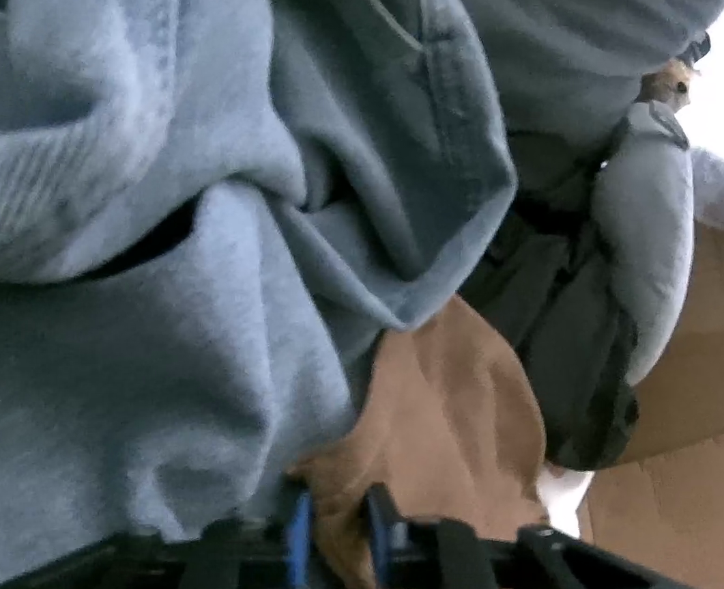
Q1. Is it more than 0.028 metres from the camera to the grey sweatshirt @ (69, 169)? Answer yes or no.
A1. Yes

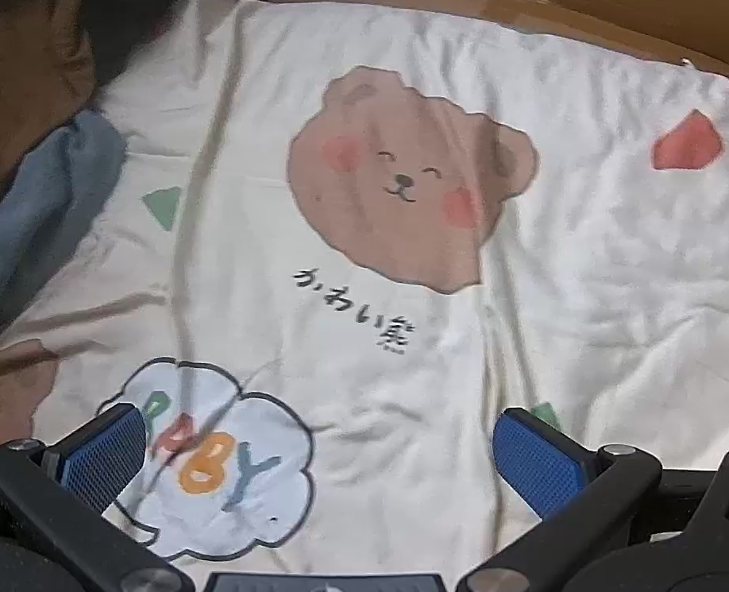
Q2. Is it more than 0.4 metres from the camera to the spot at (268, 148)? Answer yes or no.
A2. Yes

